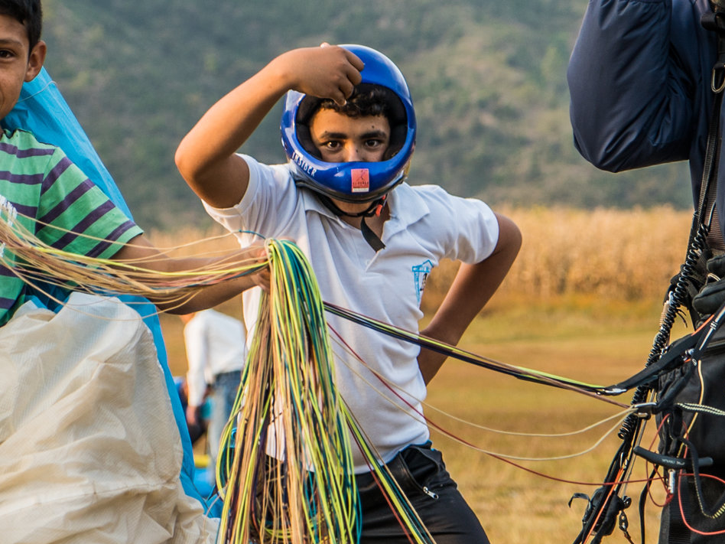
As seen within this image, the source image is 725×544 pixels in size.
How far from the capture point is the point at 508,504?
816 centimetres

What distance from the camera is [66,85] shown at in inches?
1723

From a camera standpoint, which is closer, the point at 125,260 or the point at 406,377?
the point at 125,260

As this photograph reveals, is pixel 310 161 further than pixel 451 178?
No

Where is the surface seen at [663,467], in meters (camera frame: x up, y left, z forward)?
(-0.31, -0.48, 2.46)

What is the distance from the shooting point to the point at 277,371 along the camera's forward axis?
2.56m

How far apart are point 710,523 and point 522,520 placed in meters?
5.31

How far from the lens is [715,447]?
8.09ft

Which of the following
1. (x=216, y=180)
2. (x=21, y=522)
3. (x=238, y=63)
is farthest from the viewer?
(x=238, y=63)

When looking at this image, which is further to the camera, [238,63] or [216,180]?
[238,63]

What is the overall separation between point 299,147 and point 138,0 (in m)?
52.7

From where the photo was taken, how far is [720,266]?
2.49m

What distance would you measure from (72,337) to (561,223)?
2046 cm

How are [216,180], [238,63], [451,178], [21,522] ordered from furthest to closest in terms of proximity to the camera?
[238,63] > [451,178] > [216,180] > [21,522]

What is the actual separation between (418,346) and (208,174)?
57cm

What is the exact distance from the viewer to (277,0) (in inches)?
2161

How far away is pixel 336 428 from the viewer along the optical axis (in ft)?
8.64

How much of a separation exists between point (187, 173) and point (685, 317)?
0.98 metres

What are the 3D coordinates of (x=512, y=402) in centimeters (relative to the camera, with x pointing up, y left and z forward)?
(-106, -123, 1257)

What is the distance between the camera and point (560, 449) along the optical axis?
978 cm

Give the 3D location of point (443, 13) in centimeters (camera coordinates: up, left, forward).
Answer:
(914, -288, 5260)

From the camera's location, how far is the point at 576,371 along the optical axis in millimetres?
12953

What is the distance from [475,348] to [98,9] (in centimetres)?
4050
